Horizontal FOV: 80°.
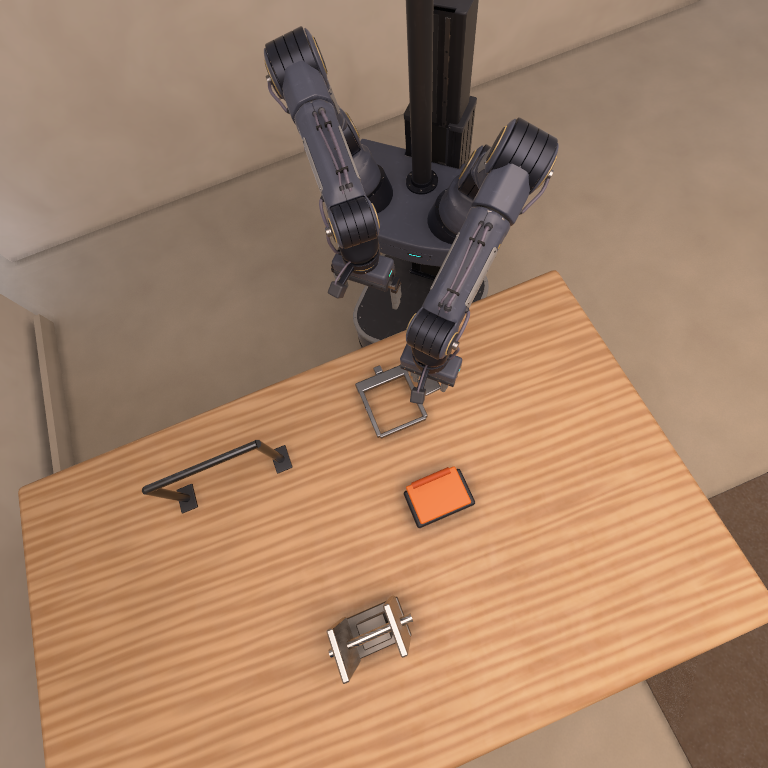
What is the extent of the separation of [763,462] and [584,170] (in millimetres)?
1534

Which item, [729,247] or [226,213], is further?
[226,213]

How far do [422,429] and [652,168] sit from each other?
204.8 centimetres

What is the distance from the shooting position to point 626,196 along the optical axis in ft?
7.19

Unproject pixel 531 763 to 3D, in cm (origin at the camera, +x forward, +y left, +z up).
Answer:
(147.6, -48.0, -123.6)

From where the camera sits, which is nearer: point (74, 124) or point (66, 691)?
point (66, 691)

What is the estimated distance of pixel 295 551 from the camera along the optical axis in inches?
40.12

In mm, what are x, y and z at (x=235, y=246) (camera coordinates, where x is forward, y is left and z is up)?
(2295, 752, 697)

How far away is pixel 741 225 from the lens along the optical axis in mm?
2082

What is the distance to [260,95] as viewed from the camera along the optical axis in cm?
212.3

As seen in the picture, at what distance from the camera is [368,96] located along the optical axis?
233.7cm

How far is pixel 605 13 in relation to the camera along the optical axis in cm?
244.1

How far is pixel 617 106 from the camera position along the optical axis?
7.833 ft

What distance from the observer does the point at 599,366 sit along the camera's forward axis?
3.621 ft

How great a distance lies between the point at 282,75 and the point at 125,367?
175.8 centimetres

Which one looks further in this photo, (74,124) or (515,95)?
(515,95)

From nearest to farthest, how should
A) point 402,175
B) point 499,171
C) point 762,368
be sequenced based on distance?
point 499,171 → point 402,175 → point 762,368

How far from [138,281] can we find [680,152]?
2.78 m

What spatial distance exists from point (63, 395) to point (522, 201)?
220.2cm

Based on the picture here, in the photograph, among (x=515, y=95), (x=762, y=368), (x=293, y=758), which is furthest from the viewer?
(x=515, y=95)

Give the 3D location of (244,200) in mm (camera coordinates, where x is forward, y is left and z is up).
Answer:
(2393, 737, 969)

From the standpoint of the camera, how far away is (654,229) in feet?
6.94

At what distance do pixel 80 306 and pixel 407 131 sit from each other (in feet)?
6.23
